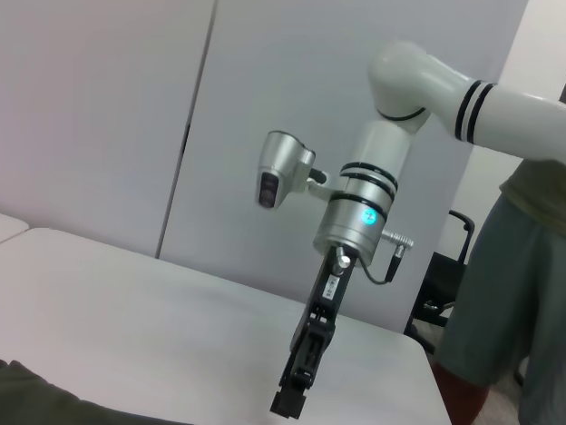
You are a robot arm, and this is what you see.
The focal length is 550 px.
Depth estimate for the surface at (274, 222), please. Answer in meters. About 0.799 m.
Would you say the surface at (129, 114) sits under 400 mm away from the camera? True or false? False.
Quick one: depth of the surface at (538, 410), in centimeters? Its depth is about 82.6 cm.
